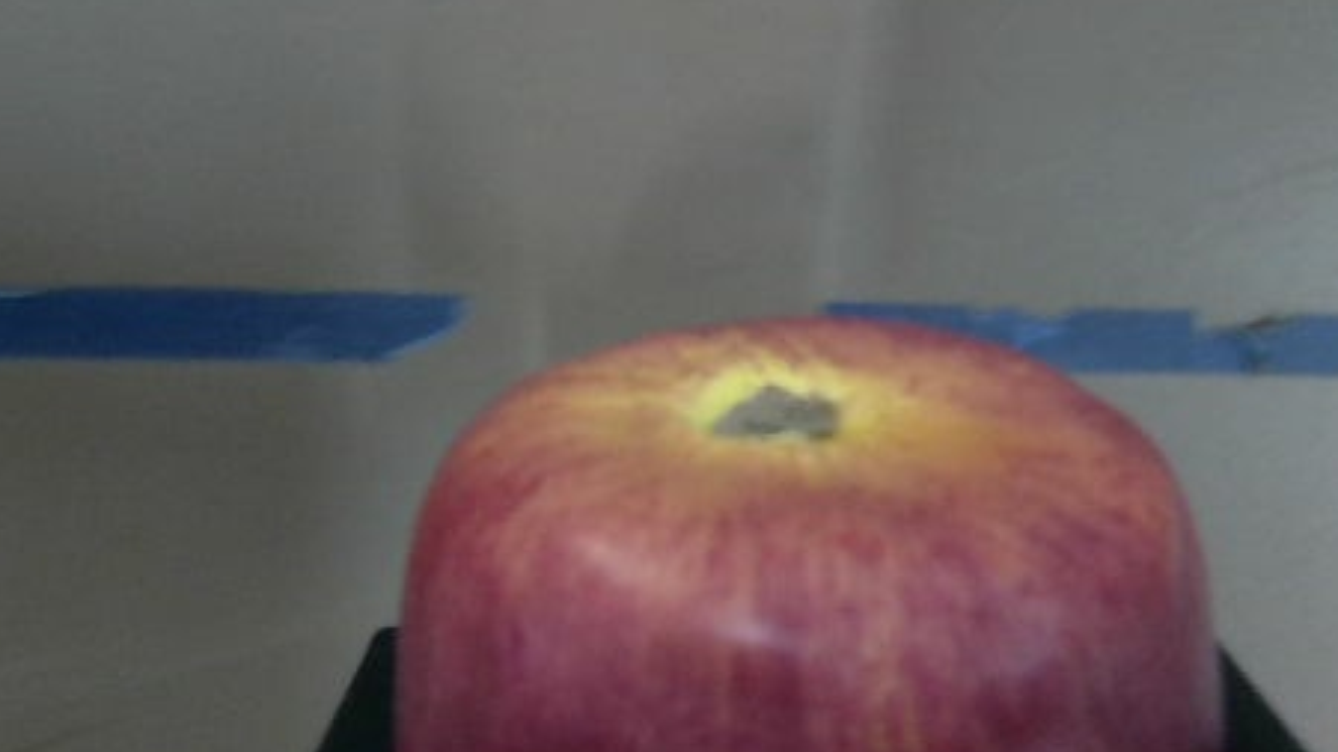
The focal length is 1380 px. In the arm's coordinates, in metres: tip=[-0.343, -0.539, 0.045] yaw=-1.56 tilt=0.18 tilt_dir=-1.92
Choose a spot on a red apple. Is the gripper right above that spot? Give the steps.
Red apple: pixel (780, 601)
Spot straight below the gripper: (780, 672)
Offset right in the image ≈ -0.005 m
Offset up in the image ≈ 0.019 m
Image right, in the arm's axes = (cos(yaw), sin(yaw)) = (cos(-1.56), sin(-1.56)) = (0.011, -1.000)
Image up, in the arm's axes = (-sin(yaw), cos(yaw)) = (1.000, 0.011)
Move = offset right × image right + offset up × image up = -0.005 × (0.011, -1.000) + 0.019 × (1.000, 0.011) = (0.019, 0.005) m
Goal = tip + move = (-0.343, -0.539) + (0.019, 0.005) = (-0.324, -0.534) m
Length of the move = √(0.019² + 0.005²) = 0.01965 m
Lined up (within 0.02 m)? 0.01965 < 0.02, so yes
